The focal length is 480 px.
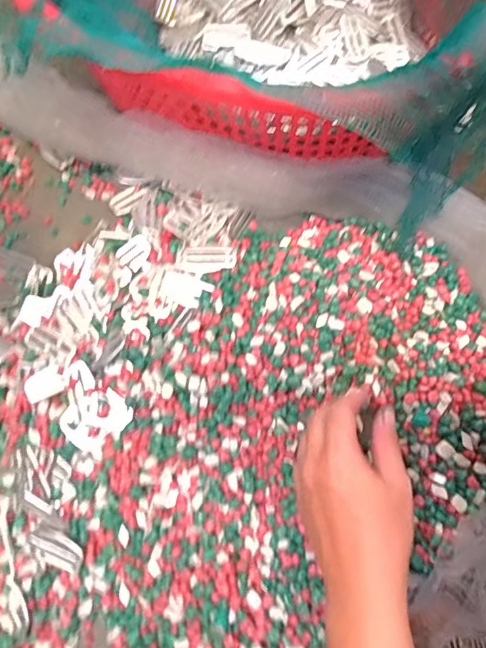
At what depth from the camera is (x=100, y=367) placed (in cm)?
50.6

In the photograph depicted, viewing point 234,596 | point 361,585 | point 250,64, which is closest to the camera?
point 361,585

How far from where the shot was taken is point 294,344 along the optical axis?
1.674 ft

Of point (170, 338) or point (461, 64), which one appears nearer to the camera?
point (461, 64)

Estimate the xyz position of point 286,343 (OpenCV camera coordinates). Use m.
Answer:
(0.047, 0.019, 0.509)

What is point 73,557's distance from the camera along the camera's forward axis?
1.611 feet

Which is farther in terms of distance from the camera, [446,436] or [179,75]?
[446,436]

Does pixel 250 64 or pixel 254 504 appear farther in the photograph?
pixel 250 64

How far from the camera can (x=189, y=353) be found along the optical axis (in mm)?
504

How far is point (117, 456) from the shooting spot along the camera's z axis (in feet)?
1.624

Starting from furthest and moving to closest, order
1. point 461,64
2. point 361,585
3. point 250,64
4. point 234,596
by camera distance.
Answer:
point 250,64 → point 234,596 → point 461,64 → point 361,585

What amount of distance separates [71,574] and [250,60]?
584 mm

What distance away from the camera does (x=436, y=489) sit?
1.552 ft

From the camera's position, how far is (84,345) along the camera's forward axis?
509 millimetres

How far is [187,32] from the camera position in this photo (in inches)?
23.61

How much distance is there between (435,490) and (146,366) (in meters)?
0.313

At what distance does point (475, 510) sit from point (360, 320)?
21.5cm

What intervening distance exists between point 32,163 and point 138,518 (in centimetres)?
44.6

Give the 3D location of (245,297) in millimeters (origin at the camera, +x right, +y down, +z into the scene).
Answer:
(4, -30, 525)

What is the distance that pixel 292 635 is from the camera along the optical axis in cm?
46.1

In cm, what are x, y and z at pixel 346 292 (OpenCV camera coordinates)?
(11.3, -3.5, 51.4)

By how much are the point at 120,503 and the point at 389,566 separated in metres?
0.287

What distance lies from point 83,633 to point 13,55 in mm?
529
